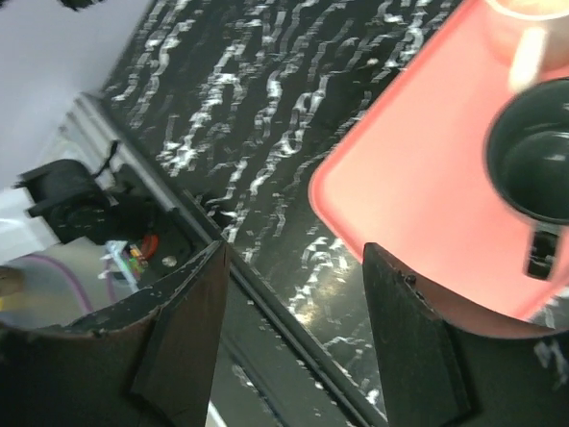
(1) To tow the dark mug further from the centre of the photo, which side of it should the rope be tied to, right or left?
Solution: Right
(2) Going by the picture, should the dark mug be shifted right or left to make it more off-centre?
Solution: Right
